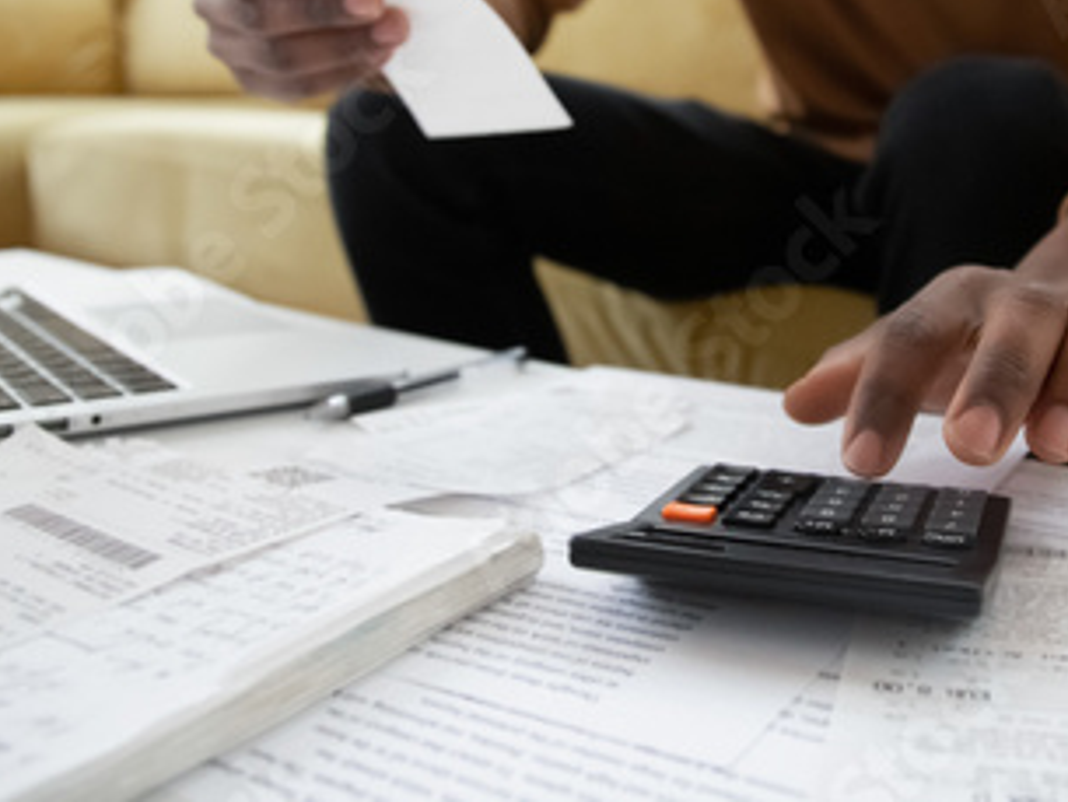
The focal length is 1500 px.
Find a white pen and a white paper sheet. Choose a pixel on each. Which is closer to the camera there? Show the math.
White pen: pixel (397, 386), depth ≈ 68.6 cm
White paper sheet: pixel (800, 733), depth ≈ 40.4 cm
Comparison: 40.4 < 68.6
Answer: white paper sheet
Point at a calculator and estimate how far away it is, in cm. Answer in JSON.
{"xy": [810, 541], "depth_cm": 46.9}
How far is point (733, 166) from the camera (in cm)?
95.3
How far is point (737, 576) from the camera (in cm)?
45.5
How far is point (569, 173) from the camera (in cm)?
95.2
